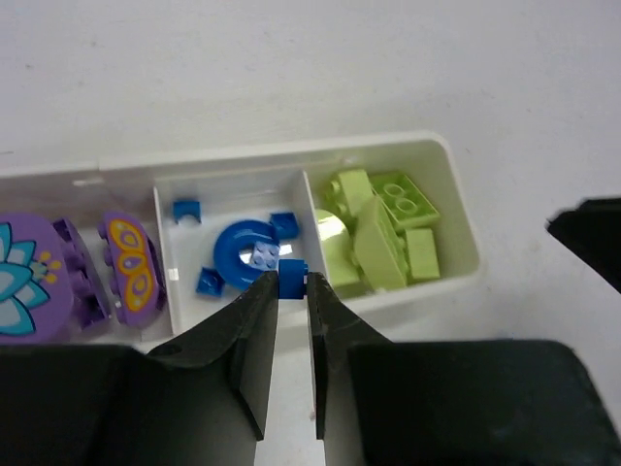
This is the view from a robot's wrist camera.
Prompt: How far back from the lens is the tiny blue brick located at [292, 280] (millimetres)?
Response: 148 mm

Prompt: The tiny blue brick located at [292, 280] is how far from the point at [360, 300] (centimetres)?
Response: 5.9 cm

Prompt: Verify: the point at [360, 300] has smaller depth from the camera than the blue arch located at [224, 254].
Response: yes

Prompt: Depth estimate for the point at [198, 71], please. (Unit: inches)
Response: 11.0 in

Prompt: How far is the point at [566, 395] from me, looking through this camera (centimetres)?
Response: 3.2 cm

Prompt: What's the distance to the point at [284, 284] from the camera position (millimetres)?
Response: 147 mm

